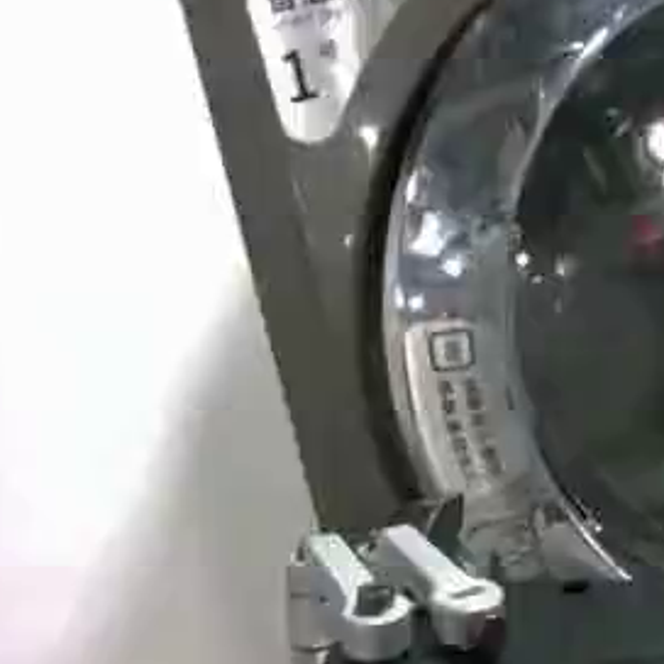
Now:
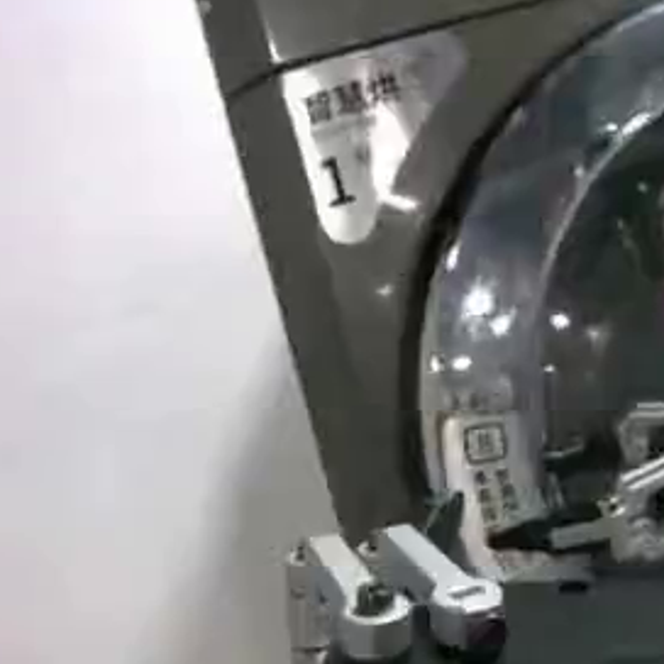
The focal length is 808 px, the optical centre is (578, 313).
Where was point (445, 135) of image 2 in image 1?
[410, 38]
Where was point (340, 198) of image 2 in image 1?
[302, 94]
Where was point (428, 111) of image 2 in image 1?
[394, 9]
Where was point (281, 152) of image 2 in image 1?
[239, 43]
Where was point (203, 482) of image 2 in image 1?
[156, 416]
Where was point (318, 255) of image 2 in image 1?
[276, 154]
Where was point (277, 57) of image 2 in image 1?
out of view
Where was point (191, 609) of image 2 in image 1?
[141, 544]
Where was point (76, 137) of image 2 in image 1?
[26, 51]
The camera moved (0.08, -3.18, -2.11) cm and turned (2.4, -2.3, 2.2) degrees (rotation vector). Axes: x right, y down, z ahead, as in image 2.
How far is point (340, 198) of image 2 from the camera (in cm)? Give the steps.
Same point in image 1: (302, 94)
Lens distortion: small
With the camera's turn undone = (302, 94) rotated by (-2.4, 2.3, -2.2) degrees = (333, 142)
Parallax in y = 142 - 198 = -56 px
Pixels from centre = 142 - 313 = -171 px
Depth = (focal length · move down - pixels from centre · move ahead) / parallax = (808 · (-3.18) - (-171) · (-2.11)) / (-56) = (-2569.44 - 360.81) / (-56) = -2930.25 / (-56) = 52.3 cm
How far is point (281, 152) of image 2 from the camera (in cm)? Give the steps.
Same point in image 1: (239, 43)
Lens distortion: small
With the camera's turn undone = (239, 43) rotated by (-2.4, 2.3, -2.2) degrees = (271, 96)
Parallax in y = 96 - 152 = -56 px
Pixels from centre = 96 - 313 = -217 px
Depth = (focal length · move down - pixels from centre · move ahead) / parallax = (808 · (-3.18) - (-217) · (-2.11)) / (-56) = (-2569.44 - 457.87) / (-56) = -3027.31 / (-56) = 54.1 cm
